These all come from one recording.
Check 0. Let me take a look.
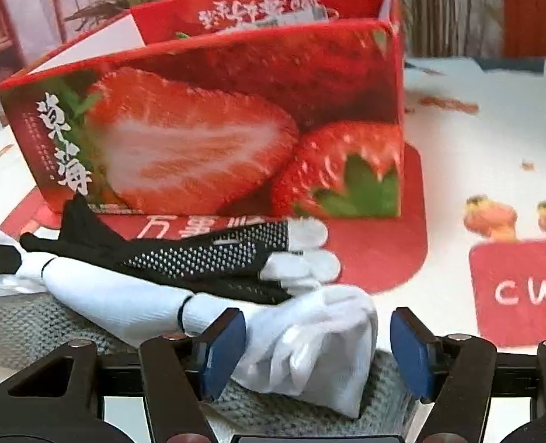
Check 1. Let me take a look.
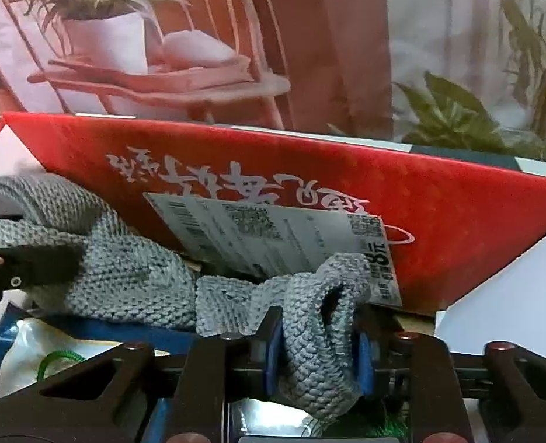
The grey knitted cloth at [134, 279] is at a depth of 9 in.
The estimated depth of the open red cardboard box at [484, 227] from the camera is 6 in.
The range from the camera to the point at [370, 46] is 15 in.
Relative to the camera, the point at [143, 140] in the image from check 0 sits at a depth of 12 in.
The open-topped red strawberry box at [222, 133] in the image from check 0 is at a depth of 11 in.
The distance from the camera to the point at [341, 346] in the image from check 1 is 5 in.
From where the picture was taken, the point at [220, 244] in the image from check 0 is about 10 in away.
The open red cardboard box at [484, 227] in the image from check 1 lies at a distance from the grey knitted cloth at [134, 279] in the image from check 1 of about 7 in.
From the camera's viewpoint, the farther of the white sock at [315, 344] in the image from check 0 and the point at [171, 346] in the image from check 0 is the white sock at [315, 344] in the image from check 0.
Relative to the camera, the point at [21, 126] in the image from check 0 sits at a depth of 13 in.
